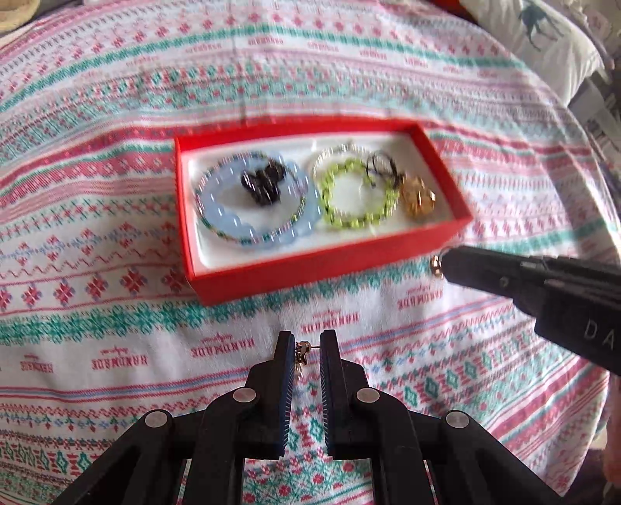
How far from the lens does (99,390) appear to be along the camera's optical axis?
0.135 m

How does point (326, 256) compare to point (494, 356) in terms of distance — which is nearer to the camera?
point (326, 256)

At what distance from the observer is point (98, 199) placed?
16.7 centimetres

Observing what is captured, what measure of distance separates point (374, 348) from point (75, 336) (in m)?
0.214

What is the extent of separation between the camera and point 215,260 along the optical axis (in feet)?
0.498

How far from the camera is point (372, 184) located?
7.91 inches

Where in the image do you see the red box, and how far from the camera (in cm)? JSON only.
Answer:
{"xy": [271, 278], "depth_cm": 16.7}

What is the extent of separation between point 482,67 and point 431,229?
407 millimetres

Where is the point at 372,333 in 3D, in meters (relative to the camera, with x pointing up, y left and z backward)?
(-0.052, -0.044, -0.200)

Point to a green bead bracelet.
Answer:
(360, 221)

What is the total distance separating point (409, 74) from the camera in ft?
1.047

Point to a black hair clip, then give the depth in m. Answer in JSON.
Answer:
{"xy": [264, 182], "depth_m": 0.168}

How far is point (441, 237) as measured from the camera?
0.200 metres

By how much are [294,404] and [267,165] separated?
0.156 meters

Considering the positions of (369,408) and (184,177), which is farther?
(184,177)

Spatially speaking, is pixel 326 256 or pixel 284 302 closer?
pixel 326 256

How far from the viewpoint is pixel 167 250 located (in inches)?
7.06

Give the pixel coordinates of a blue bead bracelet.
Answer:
[232,229]

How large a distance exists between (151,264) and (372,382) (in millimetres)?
174

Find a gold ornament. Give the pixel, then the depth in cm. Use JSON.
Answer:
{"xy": [417, 198], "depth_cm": 19.4}

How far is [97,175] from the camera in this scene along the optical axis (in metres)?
0.175

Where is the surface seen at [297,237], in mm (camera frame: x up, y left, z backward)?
(14, 8, -169)

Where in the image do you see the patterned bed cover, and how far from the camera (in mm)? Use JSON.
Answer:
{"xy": [116, 310], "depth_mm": 155}
